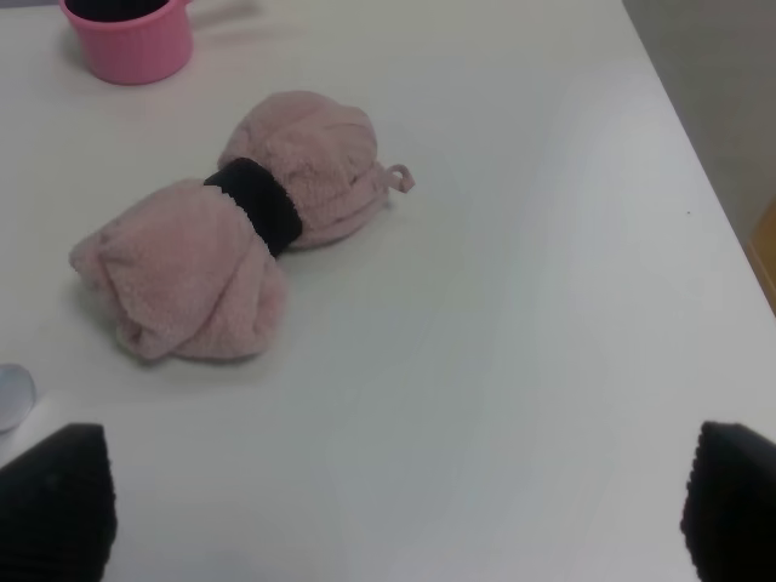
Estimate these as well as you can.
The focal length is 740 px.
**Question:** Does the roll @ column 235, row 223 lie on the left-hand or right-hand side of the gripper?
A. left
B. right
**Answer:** A

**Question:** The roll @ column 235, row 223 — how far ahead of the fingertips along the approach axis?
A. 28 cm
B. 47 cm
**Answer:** A

